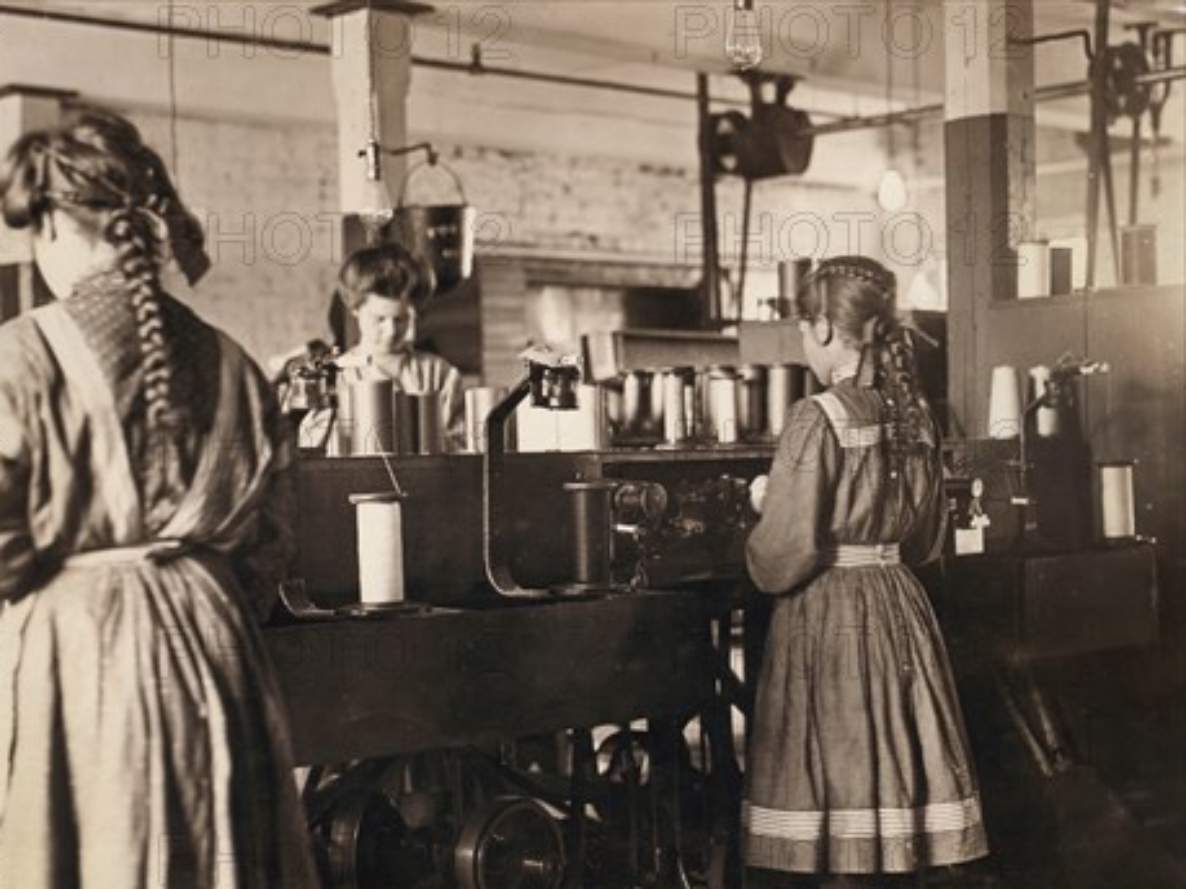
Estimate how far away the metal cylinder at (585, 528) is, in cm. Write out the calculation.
Endpoints: (587, 480), (592, 589)
Actual size ≈ 26.0 cm
Size in pixels = √((592 − 587)² + (589 − 480)²) = 109 px
Focal length ≈ 1870 px
Distance = focal length × actual size / size in pixels = 1870 × 26.0 / 109 = 446.1 cm
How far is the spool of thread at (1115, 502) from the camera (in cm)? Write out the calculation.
Endpoints: (1115, 463), (1120, 541)
Actual size ≈ 23.4 cm
Size in pixels = √((1120 − 1115)² + (541 − 463)²) = 78 px
Distance = focal length × actual size / size in pixels = 1870 × 23.4 / 78 = 561.0 cm
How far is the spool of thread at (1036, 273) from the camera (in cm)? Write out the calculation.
Endpoints: (1033, 241), (1034, 299)
Actual size ≈ 20.3 cm
Size in pixels = √((1034 − 1033)² + (299 − 241)²) = 58 px
Distance = focal length × actual size / size in pixels = 1870 × 20.3 / 58 = 654.5 cm
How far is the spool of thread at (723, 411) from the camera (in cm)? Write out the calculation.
Endpoints: (721, 367), (725, 444)
Actual size ≈ 22.3 cm
Size in pixels = √((725 − 721)² + (444 − 367)²) = 77 px
Distance = focal length × actual size / size in pixels = 1870 × 22.3 / 77 = 541.6 cm
